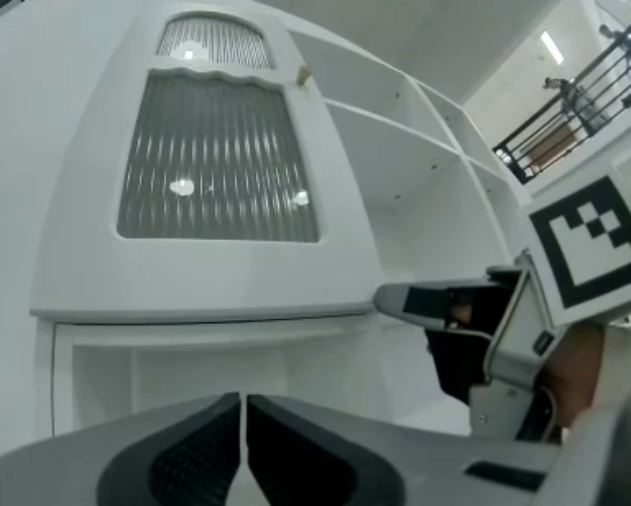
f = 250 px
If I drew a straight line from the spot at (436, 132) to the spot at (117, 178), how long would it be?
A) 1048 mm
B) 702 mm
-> B
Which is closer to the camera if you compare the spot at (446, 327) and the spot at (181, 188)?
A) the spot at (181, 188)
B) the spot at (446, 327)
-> B
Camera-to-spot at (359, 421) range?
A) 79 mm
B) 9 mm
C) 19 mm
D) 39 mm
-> A
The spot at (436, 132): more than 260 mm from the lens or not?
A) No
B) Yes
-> B
